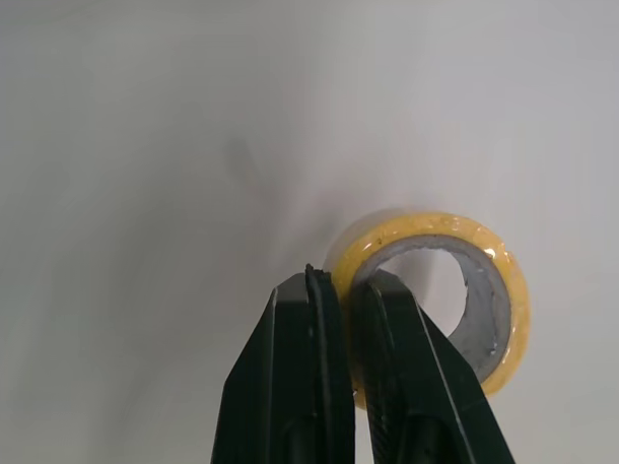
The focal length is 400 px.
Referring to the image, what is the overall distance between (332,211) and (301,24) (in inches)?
2.15

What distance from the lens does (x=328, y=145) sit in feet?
0.38

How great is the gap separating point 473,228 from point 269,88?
2.66 inches

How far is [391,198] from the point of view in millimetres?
117

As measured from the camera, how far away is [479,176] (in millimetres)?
119

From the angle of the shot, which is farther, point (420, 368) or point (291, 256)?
point (291, 256)

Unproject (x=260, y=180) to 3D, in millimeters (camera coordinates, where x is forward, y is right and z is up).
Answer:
(114, -14, 15)

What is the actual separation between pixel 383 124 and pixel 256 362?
8.1 centimetres

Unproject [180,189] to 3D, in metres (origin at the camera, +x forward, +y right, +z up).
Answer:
(0.111, -0.036, 0.012)

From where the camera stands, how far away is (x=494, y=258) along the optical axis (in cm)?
8.8

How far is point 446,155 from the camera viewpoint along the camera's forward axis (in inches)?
4.69

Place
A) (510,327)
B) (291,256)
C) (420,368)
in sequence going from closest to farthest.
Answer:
(420,368) → (510,327) → (291,256)

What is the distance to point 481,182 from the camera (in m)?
0.12

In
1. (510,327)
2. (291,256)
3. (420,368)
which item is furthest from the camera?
(291,256)

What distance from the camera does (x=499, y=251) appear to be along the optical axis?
0.288ft

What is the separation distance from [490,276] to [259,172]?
66mm

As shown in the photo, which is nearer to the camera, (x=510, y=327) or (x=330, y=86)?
(x=510, y=327)

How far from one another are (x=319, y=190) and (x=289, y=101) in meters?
0.03

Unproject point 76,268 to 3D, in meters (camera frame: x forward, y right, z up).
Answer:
(0.107, -0.063, -0.010)

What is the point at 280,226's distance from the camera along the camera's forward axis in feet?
0.37

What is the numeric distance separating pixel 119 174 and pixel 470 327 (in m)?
0.10

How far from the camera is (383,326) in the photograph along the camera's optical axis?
0.07 m

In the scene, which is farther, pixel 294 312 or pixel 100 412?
pixel 100 412
